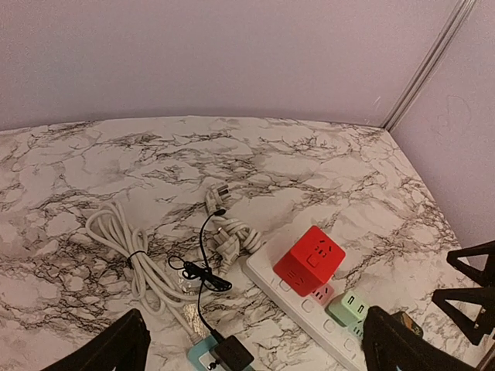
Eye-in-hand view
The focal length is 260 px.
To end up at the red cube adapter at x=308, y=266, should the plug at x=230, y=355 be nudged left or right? right
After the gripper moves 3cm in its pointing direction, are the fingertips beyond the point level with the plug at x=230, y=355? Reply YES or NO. NO
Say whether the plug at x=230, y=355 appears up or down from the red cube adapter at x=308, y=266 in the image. down
